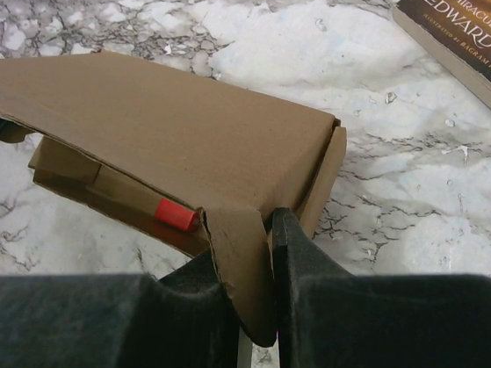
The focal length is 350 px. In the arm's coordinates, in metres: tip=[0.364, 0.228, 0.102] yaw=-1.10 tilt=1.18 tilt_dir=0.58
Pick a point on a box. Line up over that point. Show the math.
Box: pixel (141, 133)
Going straight down, the gripper lands at: (266, 213)
Offset right in the picture ≈ -0.045 m
Offset up in the picture ≈ 0.030 m
Picture right, in the arm's axes = (cos(yaw), sin(yaw)) = (cos(-1.10), sin(-1.10)) = (0.454, -0.891)
Picture up, in the arm's axes = (-sin(yaw), cos(yaw)) = (0.891, 0.454)
Move = offset right × picture right + offset up × picture up = -0.045 × (0.454, -0.891) + 0.030 × (0.891, 0.454) = (0.006, 0.054) m
New position = tip + move = (0.364, 0.228) + (0.006, 0.054) = (0.370, 0.282) m
Distance to move = √(0.006² + 0.054²) = 0.054 m
Lined up before moving (within 0.02 m)? 0.054 ≥ 0.02, so no
